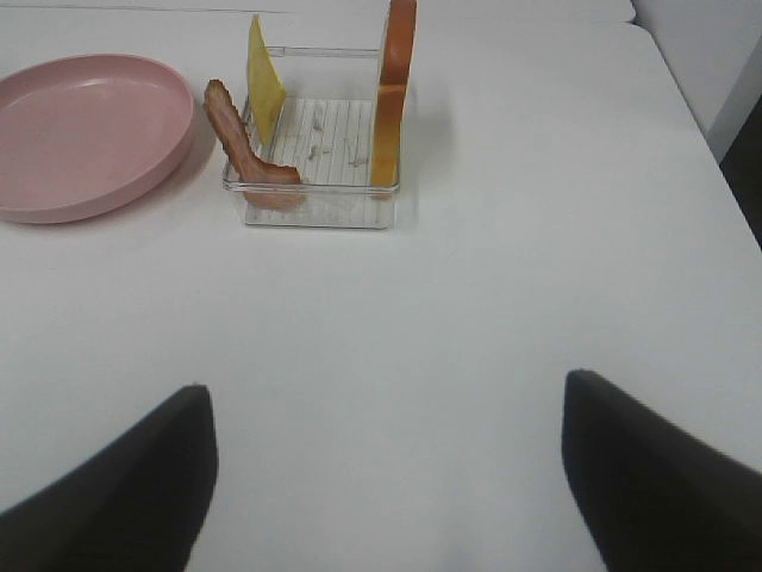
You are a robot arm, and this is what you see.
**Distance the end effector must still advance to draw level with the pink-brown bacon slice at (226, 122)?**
About 35.1 cm along the axis.

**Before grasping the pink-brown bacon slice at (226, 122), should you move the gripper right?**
nope

